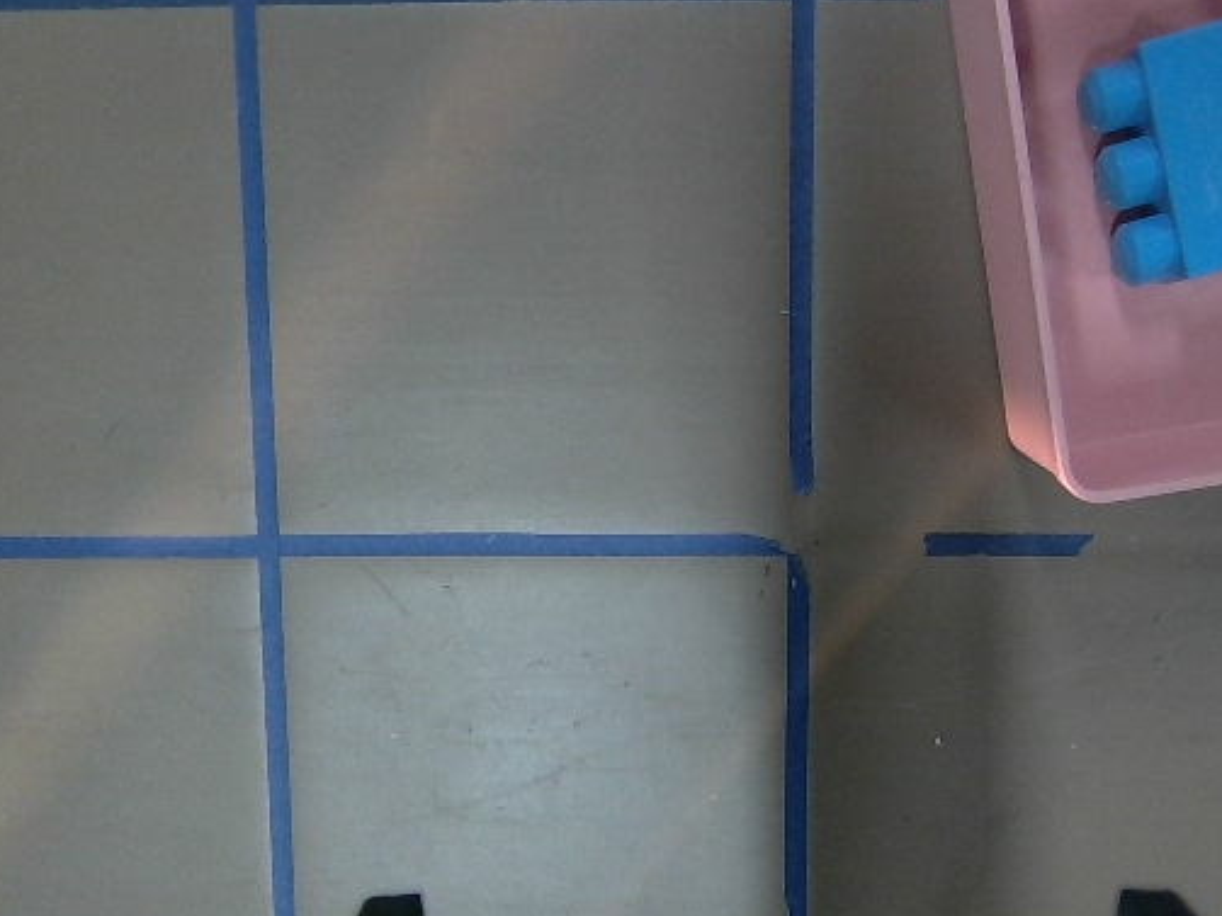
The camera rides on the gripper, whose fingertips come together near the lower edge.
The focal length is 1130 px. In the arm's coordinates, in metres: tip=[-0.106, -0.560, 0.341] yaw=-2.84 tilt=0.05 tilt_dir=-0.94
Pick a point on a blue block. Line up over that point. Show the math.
Blue block: pixel (1181, 156)
Going straight down, the gripper lands at: (735, 574)
Error right in the image ≈ 0.181 m
Error up in the image ≈ 0.169 m
Image right, in the arm's axes = (cos(yaw), sin(yaw)) = (cos(-2.84), sin(-2.84)) = (-0.955, -0.297)
Image up, in the arm's axes = (-sin(yaw), cos(yaw)) = (0.297, -0.955)
Move = error right × image right + error up × image up = 0.181 × (-0.955, -0.297) + 0.169 × (0.297, -0.955) = (-0.123, -0.215) m
New position = tip + move = (-0.106, -0.560) + (-0.123, -0.215) = (-0.229, -0.775) m
Length of the move = √((-0.123)² + (-0.215)²) = 0.248 m
Already lined up (within 0.02 m)? 0.248 ≥ 0.02, so no
